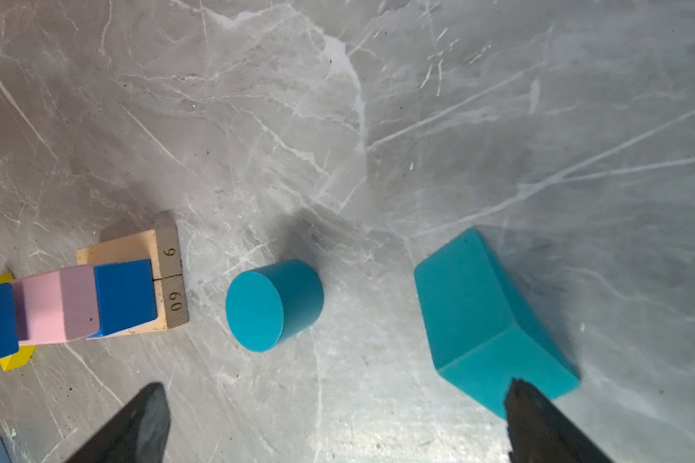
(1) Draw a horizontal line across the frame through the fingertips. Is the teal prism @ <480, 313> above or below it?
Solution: above
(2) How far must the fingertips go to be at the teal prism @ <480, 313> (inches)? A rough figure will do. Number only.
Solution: 2
